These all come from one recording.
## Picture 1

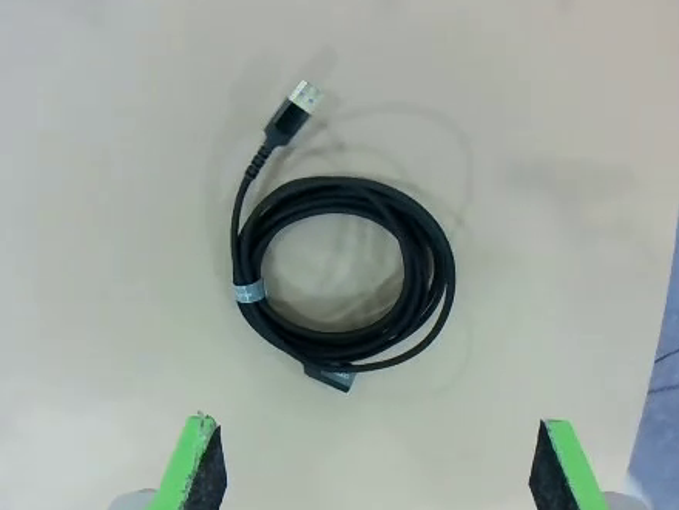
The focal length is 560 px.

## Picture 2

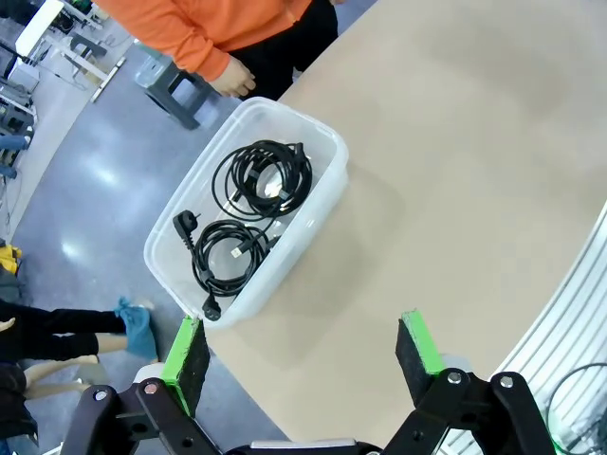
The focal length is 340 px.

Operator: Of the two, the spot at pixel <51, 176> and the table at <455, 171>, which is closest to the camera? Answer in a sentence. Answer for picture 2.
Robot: Between the spot at pixel <51, 176> and the table at <455, 171>, the lens is nearest to the table at <455, 171>.
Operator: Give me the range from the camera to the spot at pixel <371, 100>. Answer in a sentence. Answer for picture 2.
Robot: The camera sees the spot at pixel <371, 100> at a depth of 57.7 centimeters.
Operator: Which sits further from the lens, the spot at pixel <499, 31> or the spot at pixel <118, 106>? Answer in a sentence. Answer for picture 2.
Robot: Comparing how far the spot at pixel <118, 106> and the spot at pixel <499, 31> are from the camera, the farther is the spot at pixel <118, 106>.
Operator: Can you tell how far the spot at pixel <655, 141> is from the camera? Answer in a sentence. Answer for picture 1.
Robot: The z-distance from the camera to the spot at pixel <655, 141> is 32.2 centimeters.
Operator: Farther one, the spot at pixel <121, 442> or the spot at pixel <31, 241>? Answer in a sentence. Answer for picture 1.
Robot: From the camera's viewpoint, the farther of the spot at pixel <121, 442> and the spot at pixel <31, 241> is the spot at pixel <121, 442>.
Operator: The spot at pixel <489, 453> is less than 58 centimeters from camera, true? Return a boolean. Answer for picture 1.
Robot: true
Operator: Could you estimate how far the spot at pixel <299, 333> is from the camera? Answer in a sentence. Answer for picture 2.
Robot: The depth of the spot at pixel <299, 333> is 52.7 centimeters.
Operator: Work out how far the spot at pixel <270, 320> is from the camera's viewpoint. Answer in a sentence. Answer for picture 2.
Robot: Seen from the camera, the spot at pixel <270, 320> lies at a depth of 54.8 centimeters.
